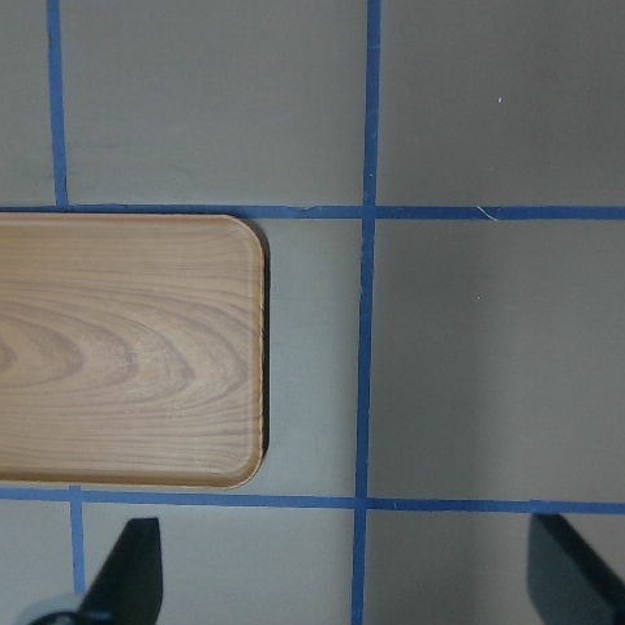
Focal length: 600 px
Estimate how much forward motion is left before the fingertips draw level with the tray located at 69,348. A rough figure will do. The approach depth from the fingertips to the tray located at 69,348 is about 33 cm.
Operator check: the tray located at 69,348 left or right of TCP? The tray located at 69,348 is positioned to the gripper's left.
